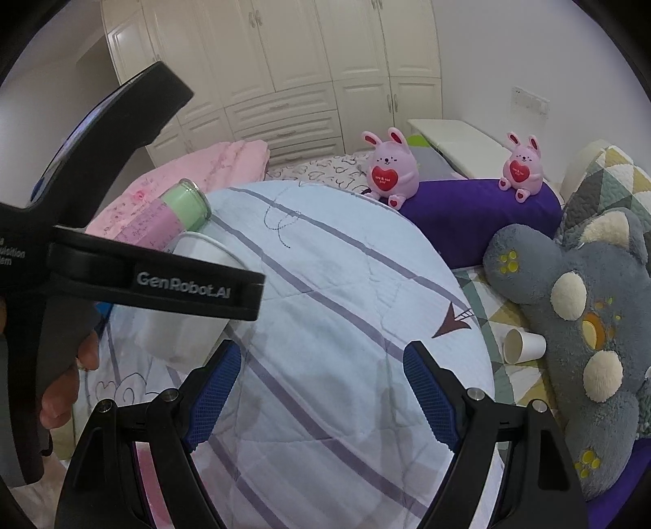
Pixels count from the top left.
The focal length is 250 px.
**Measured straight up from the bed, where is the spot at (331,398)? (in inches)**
Around 0.0 inches

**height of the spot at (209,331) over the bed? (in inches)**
Around 0.8 inches

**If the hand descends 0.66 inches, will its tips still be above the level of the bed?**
Yes

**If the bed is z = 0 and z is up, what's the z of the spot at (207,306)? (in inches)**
Around 3.4 inches

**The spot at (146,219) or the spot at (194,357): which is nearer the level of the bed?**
The spot at (194,357)

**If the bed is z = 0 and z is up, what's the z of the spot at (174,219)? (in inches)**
Around 1.5 inches

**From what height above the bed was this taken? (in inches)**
Around 5.9 inches

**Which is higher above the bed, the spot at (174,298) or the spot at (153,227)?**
The spot at (174,298)

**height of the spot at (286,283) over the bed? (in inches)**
Around 0.0 inches

